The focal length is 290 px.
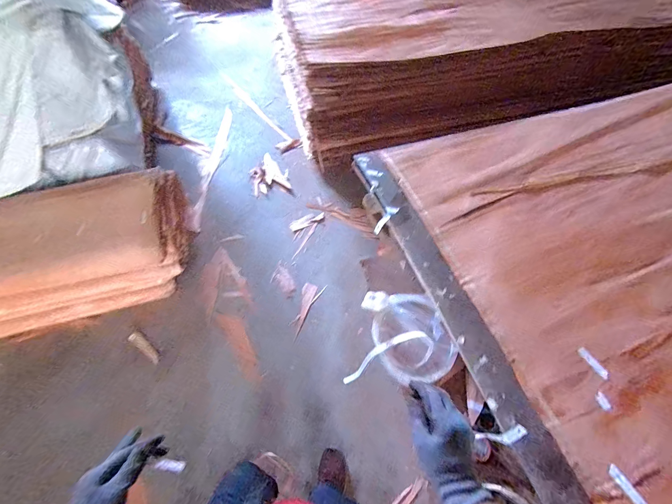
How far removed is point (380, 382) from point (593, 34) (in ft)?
6.300

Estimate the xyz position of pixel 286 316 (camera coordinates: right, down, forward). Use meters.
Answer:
(-0.232, 0.299, 1.353)

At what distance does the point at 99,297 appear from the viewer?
4.270ft

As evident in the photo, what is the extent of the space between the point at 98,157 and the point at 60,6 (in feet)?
1.828

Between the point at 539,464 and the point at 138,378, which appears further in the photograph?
the point at 138,378

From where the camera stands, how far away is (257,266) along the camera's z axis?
1502 mm

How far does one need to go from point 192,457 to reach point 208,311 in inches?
22.62

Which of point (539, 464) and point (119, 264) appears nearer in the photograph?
point (539, 464)

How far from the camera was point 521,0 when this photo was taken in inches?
71.26

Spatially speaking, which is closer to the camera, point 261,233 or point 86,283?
point 86,283

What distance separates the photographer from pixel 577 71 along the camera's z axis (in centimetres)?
151.1

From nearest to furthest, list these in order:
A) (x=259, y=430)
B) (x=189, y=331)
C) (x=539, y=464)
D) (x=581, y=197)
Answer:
(x=539, y=464)
(x=581, y=197)
(x=259, y=430)
(x=189, y=331)

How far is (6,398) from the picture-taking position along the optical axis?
1208 mm

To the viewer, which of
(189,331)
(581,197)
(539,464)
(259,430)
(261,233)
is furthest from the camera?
(261,233)

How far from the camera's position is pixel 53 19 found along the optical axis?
1098 millimetres

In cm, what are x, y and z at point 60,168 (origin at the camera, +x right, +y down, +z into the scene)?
(-129.4, -39.2, 137.0)

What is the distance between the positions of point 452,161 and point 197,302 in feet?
4.159

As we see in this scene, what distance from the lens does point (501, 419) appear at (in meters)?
0.480

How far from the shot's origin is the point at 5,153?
1.262 meters

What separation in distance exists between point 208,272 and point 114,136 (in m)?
0.785

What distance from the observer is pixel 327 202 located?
1.701m

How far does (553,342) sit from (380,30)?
69.08 inches

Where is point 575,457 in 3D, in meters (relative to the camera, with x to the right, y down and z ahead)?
(0.363, 0.310, 0.442)
